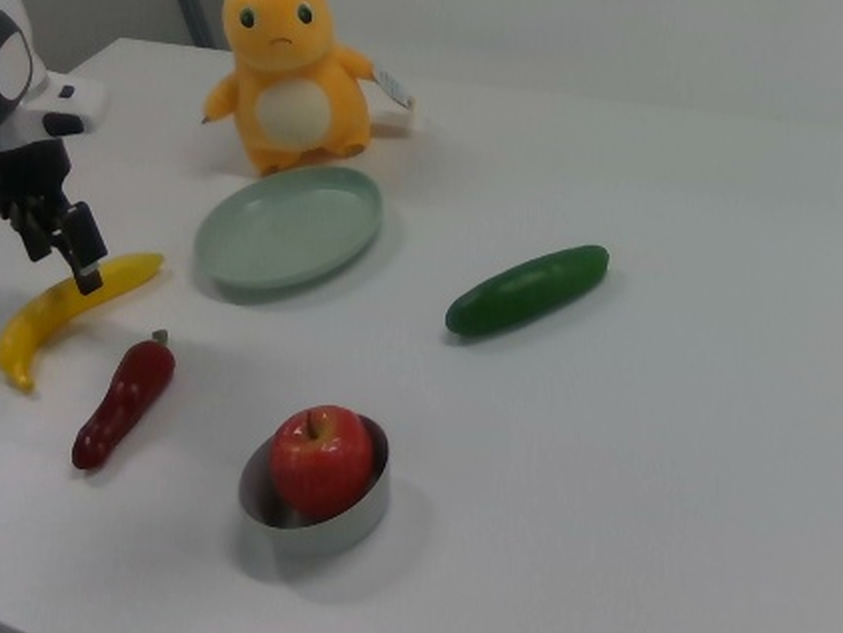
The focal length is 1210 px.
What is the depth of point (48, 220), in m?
1.136
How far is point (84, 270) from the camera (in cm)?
115.7
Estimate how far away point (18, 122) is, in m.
1.068
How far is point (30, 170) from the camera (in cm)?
110.3
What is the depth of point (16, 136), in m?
1.077
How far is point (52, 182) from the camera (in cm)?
112.3
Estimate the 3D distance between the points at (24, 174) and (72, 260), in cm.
9.5
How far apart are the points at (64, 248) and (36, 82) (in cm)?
16.4
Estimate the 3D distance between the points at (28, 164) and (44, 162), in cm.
1.4
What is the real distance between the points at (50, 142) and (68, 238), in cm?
9.0
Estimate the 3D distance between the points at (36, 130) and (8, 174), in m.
0.055
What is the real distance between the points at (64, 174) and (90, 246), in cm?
7.4
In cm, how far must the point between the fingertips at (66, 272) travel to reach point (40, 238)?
4.9
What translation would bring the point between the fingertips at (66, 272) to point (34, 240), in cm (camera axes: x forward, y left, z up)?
1.0, 3.7, 3.1
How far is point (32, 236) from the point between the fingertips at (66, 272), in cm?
5.2
